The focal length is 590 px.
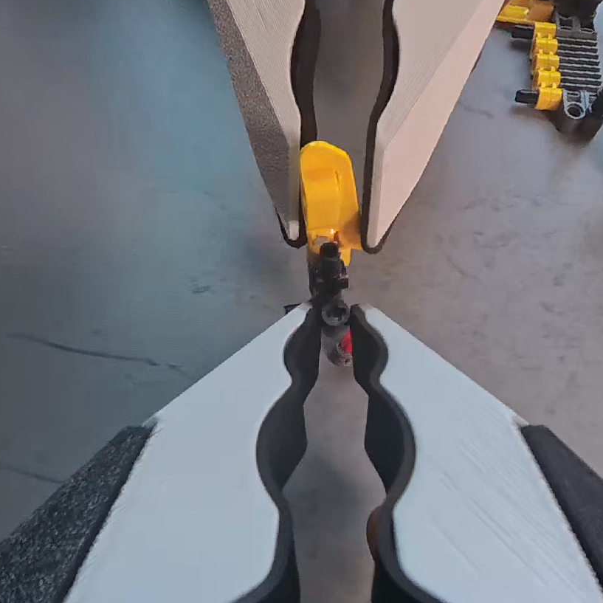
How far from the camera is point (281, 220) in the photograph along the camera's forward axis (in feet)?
0.47

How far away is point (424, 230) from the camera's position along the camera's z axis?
0.20 m

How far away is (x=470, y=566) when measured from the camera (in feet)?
0.22

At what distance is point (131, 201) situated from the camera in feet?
0.66

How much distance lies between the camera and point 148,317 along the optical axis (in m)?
0.18

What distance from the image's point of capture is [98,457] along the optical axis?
89mm

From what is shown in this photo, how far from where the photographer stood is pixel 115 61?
0.750 ft

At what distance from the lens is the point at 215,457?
0.09m

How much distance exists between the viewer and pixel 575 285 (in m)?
0.19
